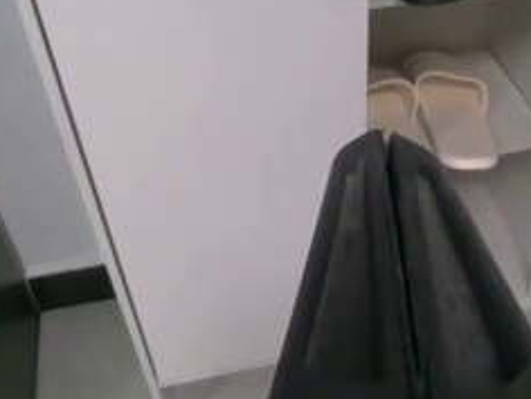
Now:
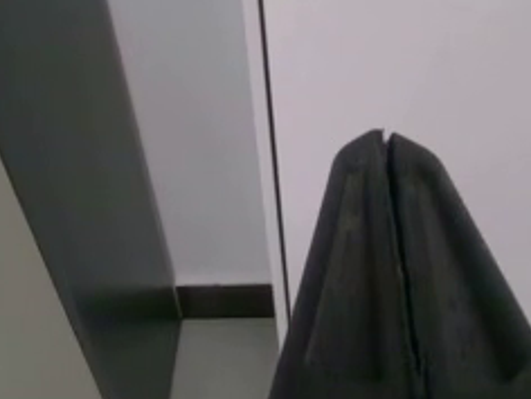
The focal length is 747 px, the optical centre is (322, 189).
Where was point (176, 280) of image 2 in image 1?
[27, 273]
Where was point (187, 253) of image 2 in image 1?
[31, 244]
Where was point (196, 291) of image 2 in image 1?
[49, 281]
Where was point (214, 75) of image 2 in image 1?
[25, 62]
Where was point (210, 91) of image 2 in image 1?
[23, 78]
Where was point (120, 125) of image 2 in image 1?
out of view
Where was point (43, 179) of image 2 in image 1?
out of view
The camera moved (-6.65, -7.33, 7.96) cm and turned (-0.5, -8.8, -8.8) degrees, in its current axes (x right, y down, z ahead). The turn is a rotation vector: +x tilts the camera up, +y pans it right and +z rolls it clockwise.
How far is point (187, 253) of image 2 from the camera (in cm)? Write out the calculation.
Same point in image 1: (31, 244)
Lens distortion: small
Without the rotation = (31, 244) rotated by (0.5, 8.8, 8.8) degrees = (152, 201)
Shift in y = 201 - 253 = -52 px
Pixels from centre = 201 - 189 = 12 px
Depth = (focal length · move down - pixels from centre · move ahead) / shift = (747 · (-7.33) - 12 · 7.96) / (-52) = (-5475.51 - 95.52) / (-52) = -5571.03 / (-52) = 107.1 cm
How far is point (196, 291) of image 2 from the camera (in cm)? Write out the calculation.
Same point in image 1: (49, 281)
Lens distortion: small
Without the rotation = (49, 281) rotated by (0.5, 8.8, 8.8) degrees = (163, 238)
Shift in y = 238 - 291 = -53 px
Pixels from centre = 238 - 189 = 49 px
Depth = (focal length · move down - pixels from centre · move ahead) / shift = (747 · (-7.33) - 49 · 7.96) / (-53) = (-5475.51 - 390.04) / (-53) = -5865.55 / (-53) = 110.7 cm
